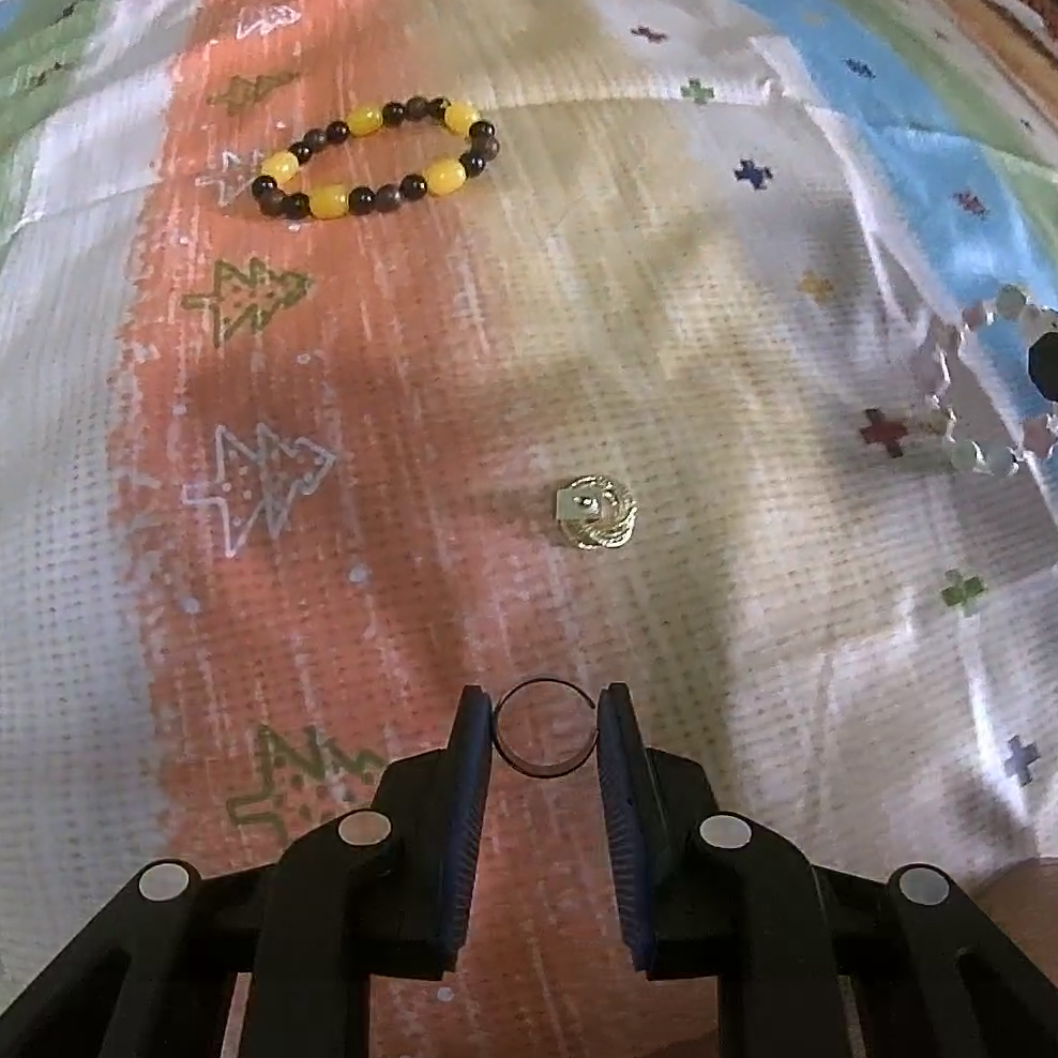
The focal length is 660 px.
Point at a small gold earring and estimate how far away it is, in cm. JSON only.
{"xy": [596, 514], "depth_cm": 17.1}
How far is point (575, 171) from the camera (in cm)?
21.4
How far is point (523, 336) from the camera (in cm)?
18.8
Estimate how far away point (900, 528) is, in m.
0.181
